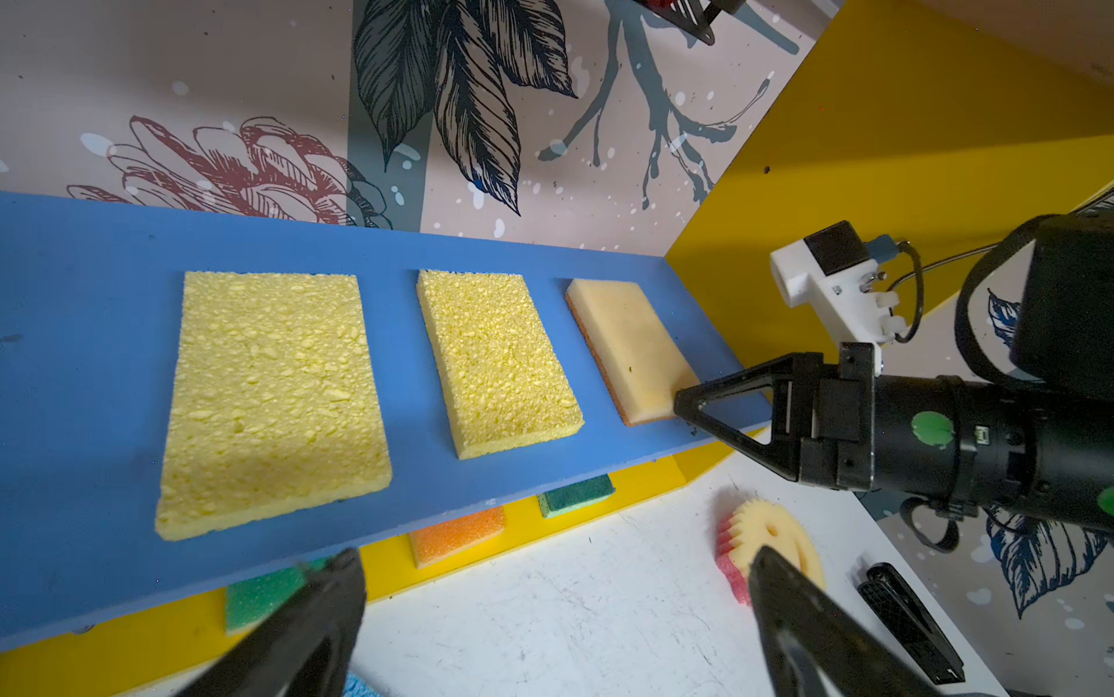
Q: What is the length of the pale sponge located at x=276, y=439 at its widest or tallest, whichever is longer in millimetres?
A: Around 118 millimeters.
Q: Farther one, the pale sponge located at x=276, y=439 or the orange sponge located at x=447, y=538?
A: The orange sponge.
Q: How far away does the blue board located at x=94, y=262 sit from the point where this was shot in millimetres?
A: Around 192 millimeters.
